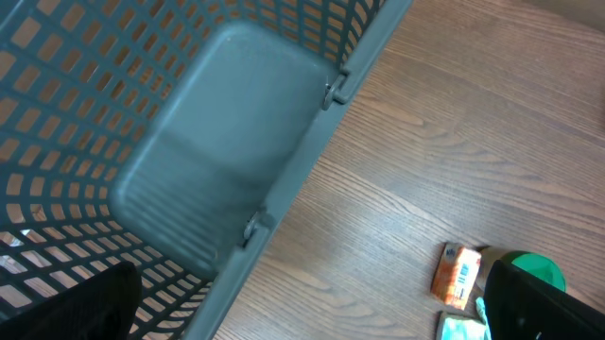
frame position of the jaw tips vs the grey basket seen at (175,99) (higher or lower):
Lower
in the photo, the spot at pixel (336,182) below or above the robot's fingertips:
Above
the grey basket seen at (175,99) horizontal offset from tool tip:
Left 20 centimetres
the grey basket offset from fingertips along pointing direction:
39 centimetres
